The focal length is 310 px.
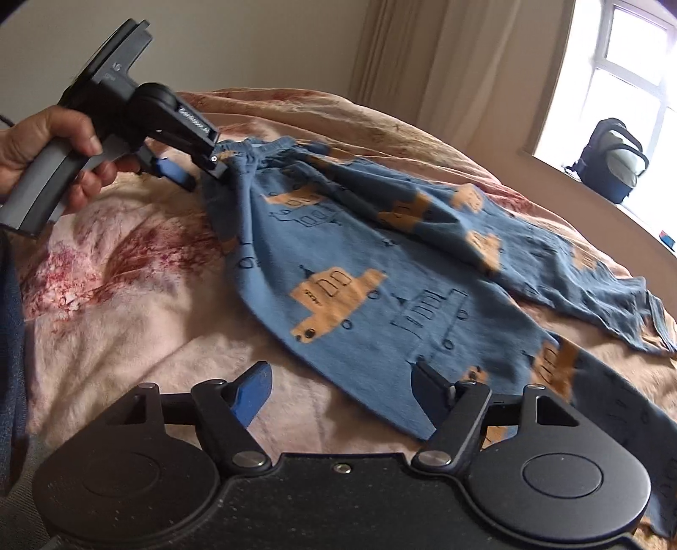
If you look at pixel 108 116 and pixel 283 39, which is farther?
pixel 283 39

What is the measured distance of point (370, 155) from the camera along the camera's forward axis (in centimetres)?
49.8

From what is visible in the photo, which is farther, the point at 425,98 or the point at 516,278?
the point at 425,98

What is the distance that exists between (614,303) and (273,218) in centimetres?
41.9

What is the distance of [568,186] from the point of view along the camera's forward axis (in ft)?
4.020

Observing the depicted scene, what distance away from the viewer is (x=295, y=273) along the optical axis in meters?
0.235

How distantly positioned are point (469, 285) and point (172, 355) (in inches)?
9.34

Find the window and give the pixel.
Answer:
[635, 64]

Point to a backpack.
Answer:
[614,169]

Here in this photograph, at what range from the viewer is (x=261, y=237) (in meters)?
0.259

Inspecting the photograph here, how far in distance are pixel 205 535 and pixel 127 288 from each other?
0.212 meters

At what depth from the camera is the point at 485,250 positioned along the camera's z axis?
0.993 ft

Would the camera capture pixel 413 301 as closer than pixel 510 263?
Yes

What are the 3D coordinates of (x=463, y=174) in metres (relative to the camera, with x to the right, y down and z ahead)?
(0.202, -0.196, 0.477)

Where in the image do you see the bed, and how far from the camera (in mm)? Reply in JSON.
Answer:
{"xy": [140, 296], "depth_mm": 191}

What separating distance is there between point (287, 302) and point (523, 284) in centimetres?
23.2

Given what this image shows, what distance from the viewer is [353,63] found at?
6.145ft

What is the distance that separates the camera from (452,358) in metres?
0.196

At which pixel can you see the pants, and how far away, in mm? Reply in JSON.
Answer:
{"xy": [381, 271], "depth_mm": 258}

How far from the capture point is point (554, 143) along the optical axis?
1.352m

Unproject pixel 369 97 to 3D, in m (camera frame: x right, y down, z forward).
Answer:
(0.187, -1.354, 1.902)
